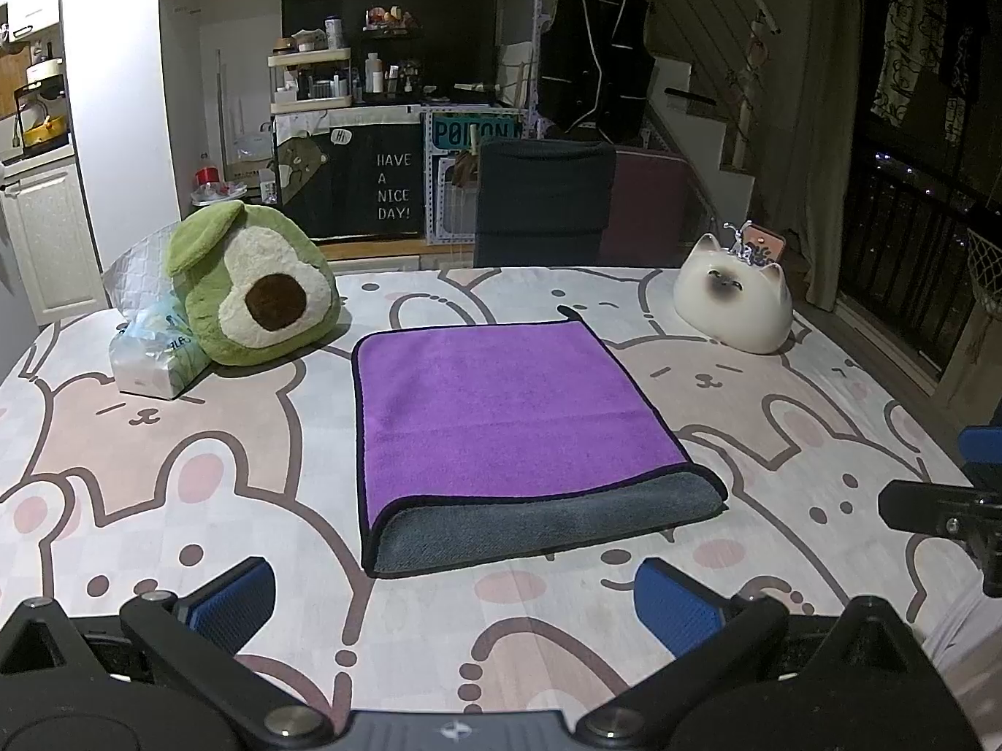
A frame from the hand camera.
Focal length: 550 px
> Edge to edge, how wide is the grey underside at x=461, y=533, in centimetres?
3.9 centimetres.
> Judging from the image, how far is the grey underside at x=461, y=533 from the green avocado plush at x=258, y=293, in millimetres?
330 millimetres.
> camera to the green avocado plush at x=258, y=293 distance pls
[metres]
0.517 metres.
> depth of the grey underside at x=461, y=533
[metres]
0.368 metres.
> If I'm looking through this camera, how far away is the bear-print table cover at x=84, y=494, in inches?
15.8 inches.
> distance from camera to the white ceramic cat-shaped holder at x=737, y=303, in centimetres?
58.8 centimetres.
